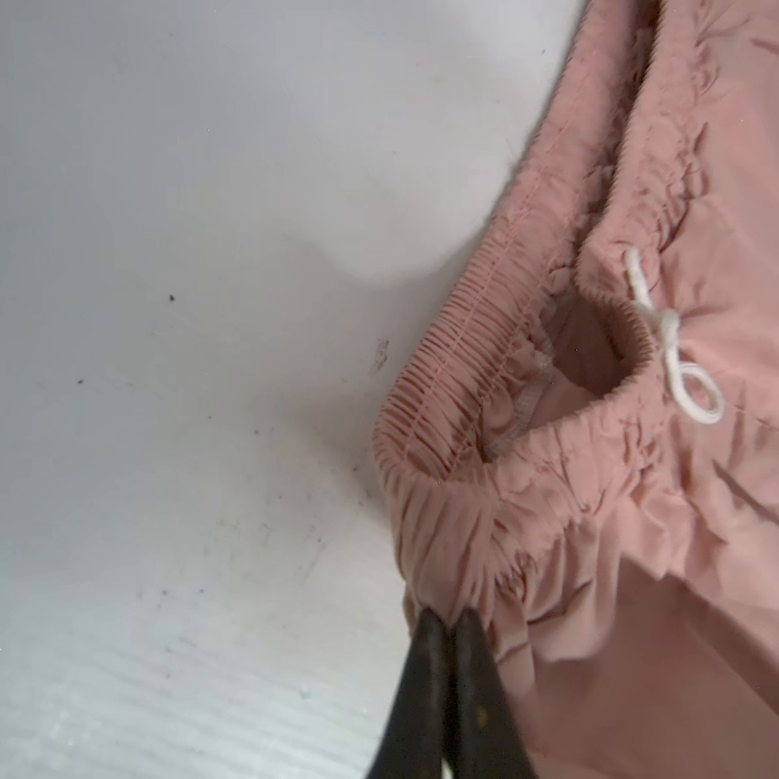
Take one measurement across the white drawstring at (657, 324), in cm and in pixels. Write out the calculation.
True span ≈ 7.3 cm
Opposite edges: (625, 265), (712, 423)
Span in the image = sqrt((712 - 625)^2 + (423 - 265)^2) = 180 px
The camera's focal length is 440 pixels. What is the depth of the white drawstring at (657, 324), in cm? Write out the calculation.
Depth = focal length * true span / span in the image = 440 * 7.3 / 180 = 17.8 cm
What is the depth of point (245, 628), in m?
0.130
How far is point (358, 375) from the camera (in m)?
0.150
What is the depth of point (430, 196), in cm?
16.7
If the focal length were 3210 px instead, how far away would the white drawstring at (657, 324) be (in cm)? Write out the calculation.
Depth = focal length * true span / span in the image = 3210 * 7.3 / 180 = 130.2 cm
